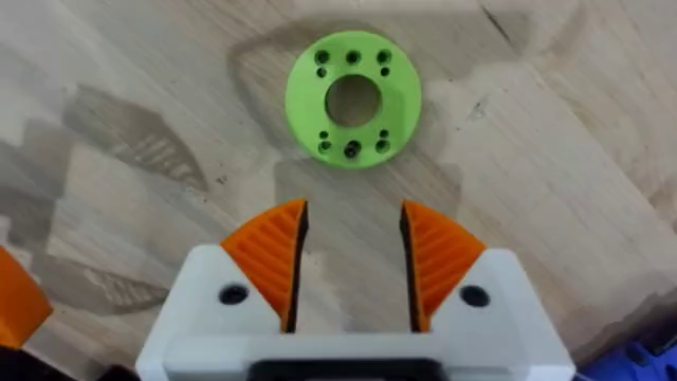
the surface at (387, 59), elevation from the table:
0.6 inches
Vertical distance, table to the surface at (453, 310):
7.9 inches
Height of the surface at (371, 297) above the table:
0.0 inches
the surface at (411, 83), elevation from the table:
0.7 inches
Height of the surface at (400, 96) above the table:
0.8 inches
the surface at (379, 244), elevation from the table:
0.0 inches
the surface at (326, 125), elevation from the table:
0.8 inches
